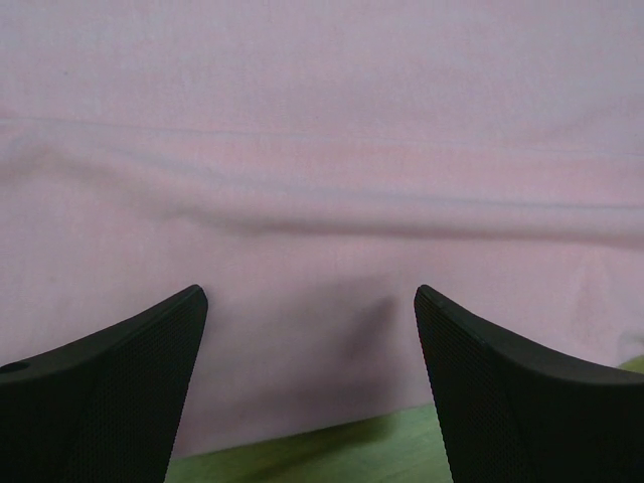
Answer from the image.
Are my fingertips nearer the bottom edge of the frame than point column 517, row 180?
Yes.
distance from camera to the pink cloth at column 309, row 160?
The camera is 172 millimetres from the pink cloth.
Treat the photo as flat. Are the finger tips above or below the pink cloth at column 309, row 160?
The finger tips appear below the pink cloth at column 309, row 160 in the photo.
